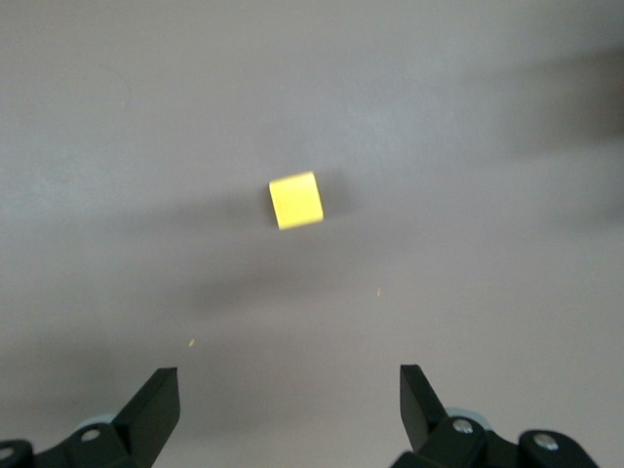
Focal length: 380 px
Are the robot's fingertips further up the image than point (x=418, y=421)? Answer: yes
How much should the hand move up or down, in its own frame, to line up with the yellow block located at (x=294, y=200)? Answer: up 2.7 in
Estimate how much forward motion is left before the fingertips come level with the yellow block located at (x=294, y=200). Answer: 9.7 in
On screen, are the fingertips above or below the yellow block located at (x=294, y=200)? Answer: below
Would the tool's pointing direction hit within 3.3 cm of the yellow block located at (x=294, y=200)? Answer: no
